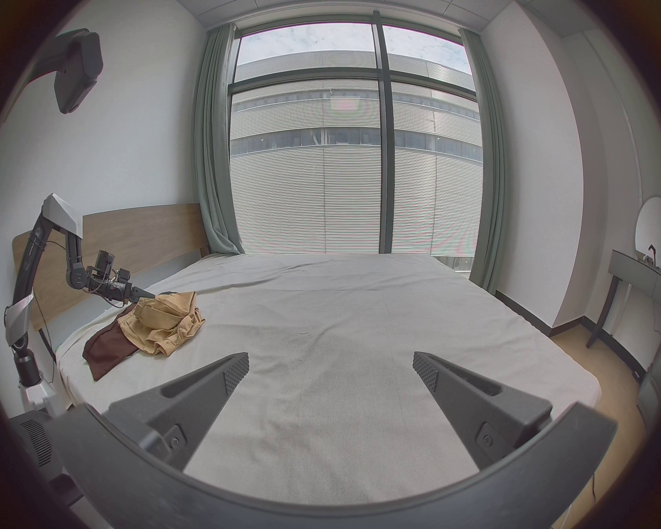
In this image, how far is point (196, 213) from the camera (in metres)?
1.29

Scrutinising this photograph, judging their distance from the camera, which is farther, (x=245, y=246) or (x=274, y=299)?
(x=245, y=246)

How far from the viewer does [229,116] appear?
1.18 meters

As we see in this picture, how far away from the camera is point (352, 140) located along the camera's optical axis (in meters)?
1.30

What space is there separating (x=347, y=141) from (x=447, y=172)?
2.922 feet

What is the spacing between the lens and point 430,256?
1359mm

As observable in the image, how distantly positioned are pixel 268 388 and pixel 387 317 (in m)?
0.43

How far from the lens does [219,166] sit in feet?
3.97

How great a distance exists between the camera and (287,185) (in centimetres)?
139.9

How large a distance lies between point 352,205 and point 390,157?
505 mm

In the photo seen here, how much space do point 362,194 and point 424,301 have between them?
107.1 centimetres

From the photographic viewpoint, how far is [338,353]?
43.7 centimetres

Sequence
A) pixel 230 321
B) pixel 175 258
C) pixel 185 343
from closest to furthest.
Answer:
1. pixel 185 343
2. pixel 230 321
3. pixel 175 258

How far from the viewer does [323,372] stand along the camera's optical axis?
38.0cm

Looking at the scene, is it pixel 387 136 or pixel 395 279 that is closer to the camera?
pixel 395 279

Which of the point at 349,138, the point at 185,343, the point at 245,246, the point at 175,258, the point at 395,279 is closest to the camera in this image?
the point at 185,343

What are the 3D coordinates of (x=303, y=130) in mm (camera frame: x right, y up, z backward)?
(-224, 1128, -1271)

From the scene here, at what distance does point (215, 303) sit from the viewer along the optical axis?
0.67 meters

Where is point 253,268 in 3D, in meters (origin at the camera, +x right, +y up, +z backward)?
(-0.493, -0.025, -1.100)

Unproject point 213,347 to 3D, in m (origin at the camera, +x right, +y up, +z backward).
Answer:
(-0.348, -0.245, -0.444)

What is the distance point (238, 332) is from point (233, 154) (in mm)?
1537

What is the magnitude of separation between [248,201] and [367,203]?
3.379ft

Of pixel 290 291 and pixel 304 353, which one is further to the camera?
pixel 290 291
